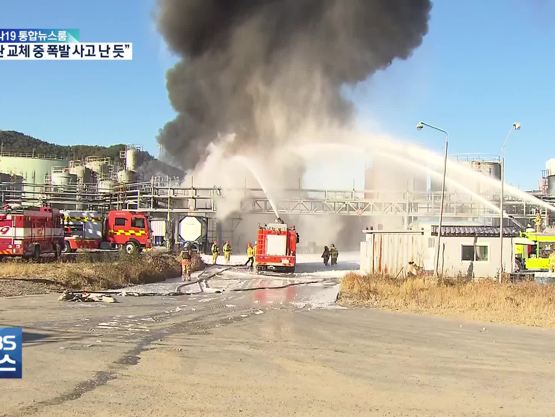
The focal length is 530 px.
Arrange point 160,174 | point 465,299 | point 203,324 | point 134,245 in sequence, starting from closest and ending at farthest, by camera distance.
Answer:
point 203,324 < point 465,299 < point 134,245 < point 160,174

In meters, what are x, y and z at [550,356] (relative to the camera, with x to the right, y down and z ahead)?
(4.82, 2.61, 9.06)

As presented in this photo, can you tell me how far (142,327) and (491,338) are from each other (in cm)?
735

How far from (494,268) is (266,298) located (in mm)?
12746

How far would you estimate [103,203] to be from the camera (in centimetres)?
4366

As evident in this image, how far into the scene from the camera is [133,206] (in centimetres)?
5382

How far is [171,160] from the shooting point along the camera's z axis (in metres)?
56.8

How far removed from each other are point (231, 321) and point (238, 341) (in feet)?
9.31

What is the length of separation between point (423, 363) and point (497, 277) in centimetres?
1559

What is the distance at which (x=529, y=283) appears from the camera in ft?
54.4

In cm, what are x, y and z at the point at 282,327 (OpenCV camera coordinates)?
(12, 268, 1199)

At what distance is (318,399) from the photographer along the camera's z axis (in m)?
6.43

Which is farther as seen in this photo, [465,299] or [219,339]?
[465,299]

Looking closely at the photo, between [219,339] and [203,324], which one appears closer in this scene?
[219,339]

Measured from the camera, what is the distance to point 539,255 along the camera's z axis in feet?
89.8

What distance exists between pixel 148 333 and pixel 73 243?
94.1 ft

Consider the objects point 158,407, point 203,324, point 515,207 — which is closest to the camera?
point 158,407

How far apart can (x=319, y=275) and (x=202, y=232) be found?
1870 centimetres

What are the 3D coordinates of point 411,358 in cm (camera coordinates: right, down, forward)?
(226, 254, 883)

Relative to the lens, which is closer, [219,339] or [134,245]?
[219,339]

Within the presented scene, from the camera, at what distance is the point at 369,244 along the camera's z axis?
89.6 ft

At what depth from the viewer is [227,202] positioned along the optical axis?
49.2 m

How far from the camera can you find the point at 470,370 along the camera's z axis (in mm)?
8093
